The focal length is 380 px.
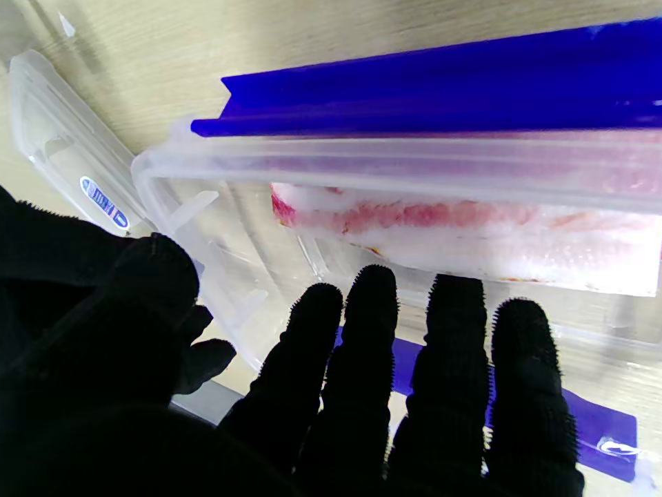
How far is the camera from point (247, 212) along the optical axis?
214 mm

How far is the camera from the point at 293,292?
24.1 centimetres

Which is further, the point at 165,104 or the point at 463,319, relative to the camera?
the point at 165,104

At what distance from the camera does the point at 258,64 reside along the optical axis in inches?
6.18

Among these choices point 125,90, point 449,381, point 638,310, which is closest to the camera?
point 449,381

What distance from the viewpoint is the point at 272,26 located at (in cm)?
14.3

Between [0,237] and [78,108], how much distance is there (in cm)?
15.0

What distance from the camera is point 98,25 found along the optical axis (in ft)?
0.604

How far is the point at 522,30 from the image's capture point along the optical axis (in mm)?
110

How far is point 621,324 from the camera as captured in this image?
15.7cm

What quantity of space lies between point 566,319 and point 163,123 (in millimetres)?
224

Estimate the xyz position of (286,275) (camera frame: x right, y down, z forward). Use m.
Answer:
(-0.028, 0.017, 0.234)

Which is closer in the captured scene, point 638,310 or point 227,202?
point 638,310

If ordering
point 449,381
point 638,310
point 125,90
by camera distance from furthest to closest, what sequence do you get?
1. point 125,90
2. point 638,310
3. point 449,381

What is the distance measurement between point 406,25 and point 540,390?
0.383ft

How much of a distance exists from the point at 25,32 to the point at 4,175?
0.856 ft

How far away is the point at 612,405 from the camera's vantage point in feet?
0.626

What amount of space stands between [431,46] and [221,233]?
6.51 inches

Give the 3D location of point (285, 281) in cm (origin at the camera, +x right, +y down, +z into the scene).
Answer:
(-2.9, 2.1, 23.8)

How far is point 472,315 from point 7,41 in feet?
1.053

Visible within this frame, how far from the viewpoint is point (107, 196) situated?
0.860 ft

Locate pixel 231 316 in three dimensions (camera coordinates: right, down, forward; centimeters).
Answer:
(-5.7, 3.8, 21.0)

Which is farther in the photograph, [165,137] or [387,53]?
[165,137]
